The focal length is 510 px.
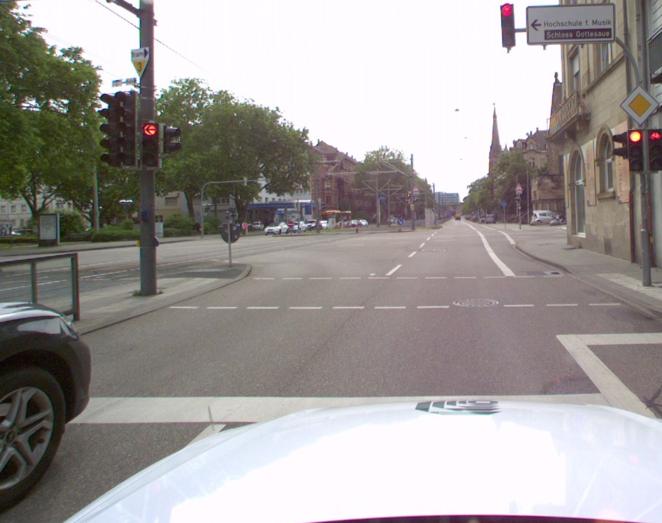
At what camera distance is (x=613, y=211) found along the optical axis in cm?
1354

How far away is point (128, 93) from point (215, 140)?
66.9 meters

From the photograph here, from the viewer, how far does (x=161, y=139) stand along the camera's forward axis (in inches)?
409

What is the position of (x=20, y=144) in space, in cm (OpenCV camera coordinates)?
(-1745, -698, 3395)

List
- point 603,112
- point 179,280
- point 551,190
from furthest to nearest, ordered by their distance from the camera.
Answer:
point 551,190, point 603,112, point 179,280

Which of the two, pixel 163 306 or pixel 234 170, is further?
pixel 234 170

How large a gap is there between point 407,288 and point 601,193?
8.42m

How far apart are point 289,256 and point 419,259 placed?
5.49 metres

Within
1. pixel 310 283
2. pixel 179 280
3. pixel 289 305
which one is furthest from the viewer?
pixel 179 280

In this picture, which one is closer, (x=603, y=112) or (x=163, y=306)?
(x=163, y=306)

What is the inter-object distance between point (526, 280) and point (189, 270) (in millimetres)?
9791

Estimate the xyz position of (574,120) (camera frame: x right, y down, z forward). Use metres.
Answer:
(8.41, -4.79, 15.87)

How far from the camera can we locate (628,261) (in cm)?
1217

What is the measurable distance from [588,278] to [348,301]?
556 centimetres

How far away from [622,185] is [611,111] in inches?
92.6

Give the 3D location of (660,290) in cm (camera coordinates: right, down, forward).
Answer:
(598, 59, 825)

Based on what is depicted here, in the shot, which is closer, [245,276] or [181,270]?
[245,276]

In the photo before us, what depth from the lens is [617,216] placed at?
13.3 m

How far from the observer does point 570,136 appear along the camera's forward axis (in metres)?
17.8

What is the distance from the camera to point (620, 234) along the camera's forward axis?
13052 mm

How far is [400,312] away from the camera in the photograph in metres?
7.81

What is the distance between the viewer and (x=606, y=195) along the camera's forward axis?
14.0 m

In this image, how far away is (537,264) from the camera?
45.8 feet
